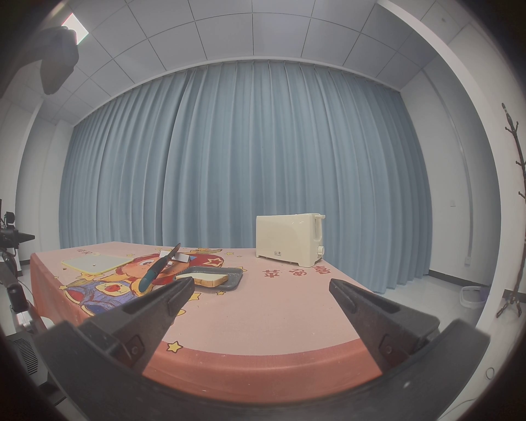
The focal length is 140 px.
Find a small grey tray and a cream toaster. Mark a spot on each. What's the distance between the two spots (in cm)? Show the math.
Small grey tray: pixel (234, 274), depth ≈ 35.3 cm
Cream toaster: pixel (291, 239), depth ≈ 42.9 cm
Offset in the image plane ≈ 18.1 cm
Depth offset = 42.9 − 35.3 = 7.6 cm
Total distance = √(offset in the image plane² + depth offset²) = √(18.1² + 7.6²) = 19.6 cm
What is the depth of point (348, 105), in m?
1.206
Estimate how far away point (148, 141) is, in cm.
120.5
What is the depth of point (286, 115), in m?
1.212
